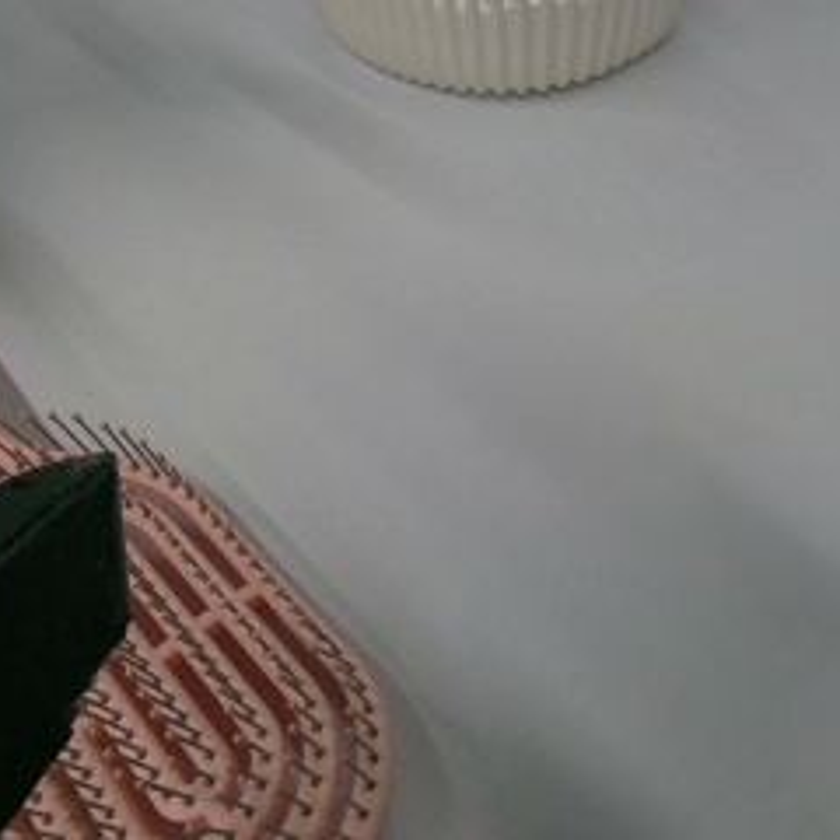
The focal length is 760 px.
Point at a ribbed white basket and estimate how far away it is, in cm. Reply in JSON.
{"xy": [460, 43], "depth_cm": 24.7}
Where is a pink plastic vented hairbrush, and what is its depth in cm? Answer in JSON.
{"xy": [232, 726], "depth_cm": 13.9}
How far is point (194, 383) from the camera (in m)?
0.205
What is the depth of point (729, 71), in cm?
25.9
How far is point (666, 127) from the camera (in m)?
0.245
